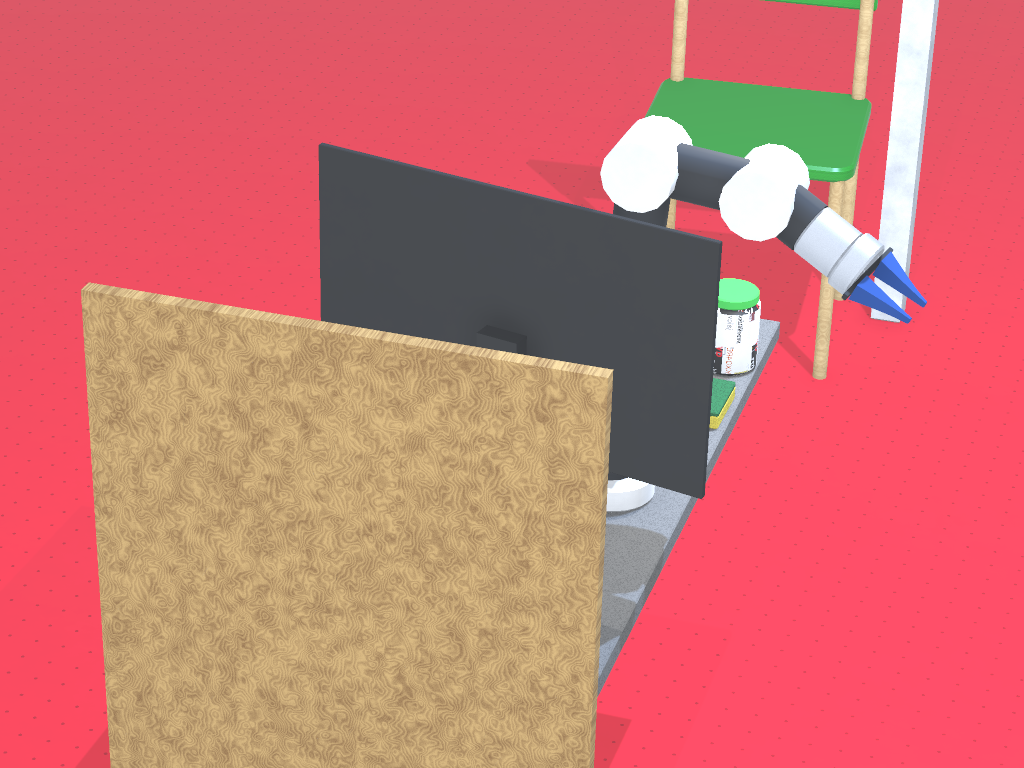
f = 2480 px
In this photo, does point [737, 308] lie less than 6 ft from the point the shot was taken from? nope
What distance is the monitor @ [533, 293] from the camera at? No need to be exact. ~10 ft
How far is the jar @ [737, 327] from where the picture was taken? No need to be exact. ~11 ft
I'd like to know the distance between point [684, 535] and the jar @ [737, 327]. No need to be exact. ~3 ft
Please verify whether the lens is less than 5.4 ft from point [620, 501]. nope
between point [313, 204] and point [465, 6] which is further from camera point [465, 6]
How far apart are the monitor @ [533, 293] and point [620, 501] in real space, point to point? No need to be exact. ~1 ft
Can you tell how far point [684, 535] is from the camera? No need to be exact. ~15 ft
